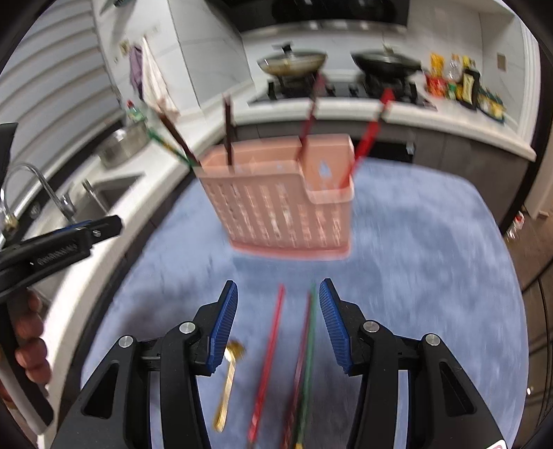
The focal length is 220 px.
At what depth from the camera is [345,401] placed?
0.520 feet

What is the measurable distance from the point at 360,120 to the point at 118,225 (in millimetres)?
731

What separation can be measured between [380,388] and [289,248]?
255 mm

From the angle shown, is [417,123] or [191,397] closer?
[191,397]

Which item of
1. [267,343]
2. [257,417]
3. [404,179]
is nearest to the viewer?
[257,417]

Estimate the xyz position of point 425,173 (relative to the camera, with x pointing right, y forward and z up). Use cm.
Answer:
(33.0, 38.8, 11.6)

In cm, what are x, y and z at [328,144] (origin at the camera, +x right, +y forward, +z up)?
(6.1, 23.7, 9.5)

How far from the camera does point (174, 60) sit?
23.17 inches

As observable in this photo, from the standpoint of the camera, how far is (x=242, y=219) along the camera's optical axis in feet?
0.920

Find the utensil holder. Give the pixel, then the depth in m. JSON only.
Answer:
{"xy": [277, 204], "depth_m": 0.243}

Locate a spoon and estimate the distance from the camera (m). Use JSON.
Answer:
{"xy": [228, 378], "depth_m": 0.199}

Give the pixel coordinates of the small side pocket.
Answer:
(330,187)

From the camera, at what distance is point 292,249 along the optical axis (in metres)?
0.298

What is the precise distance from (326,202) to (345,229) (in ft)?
0.184

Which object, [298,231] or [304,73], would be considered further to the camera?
[304,73]

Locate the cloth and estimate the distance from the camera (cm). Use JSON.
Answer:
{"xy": [434, 249], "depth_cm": 25.1}

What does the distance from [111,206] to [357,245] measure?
2.750 ft

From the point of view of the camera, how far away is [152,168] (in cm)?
53.8

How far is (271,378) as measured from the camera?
19.2 centimetres

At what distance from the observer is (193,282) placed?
0.998ft

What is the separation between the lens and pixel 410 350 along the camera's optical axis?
0.062m
